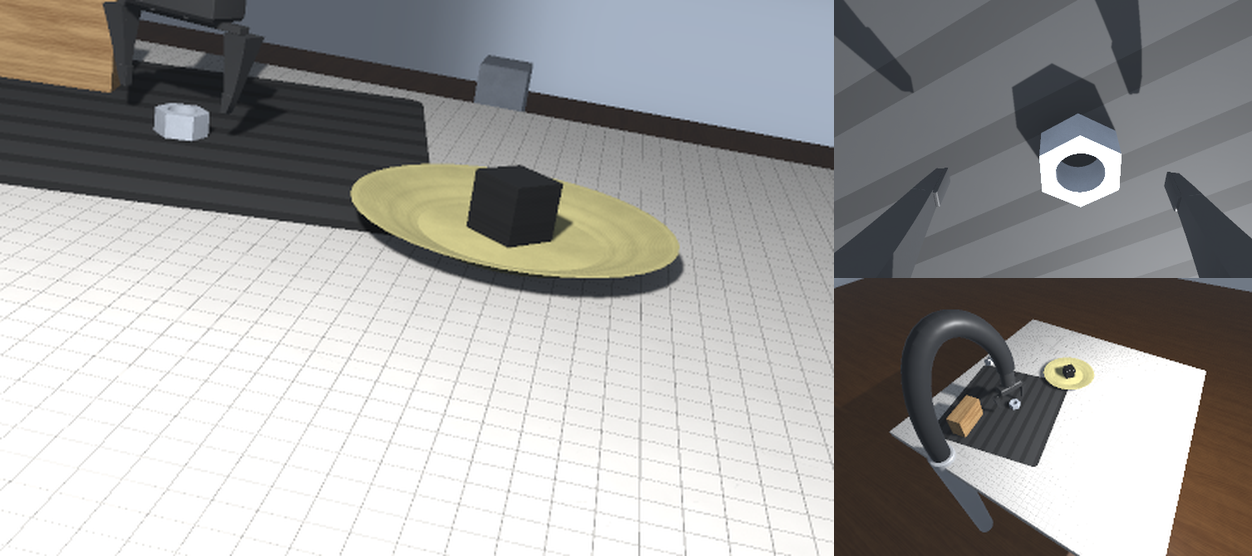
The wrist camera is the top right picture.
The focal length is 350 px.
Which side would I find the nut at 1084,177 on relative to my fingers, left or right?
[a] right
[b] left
[a] right
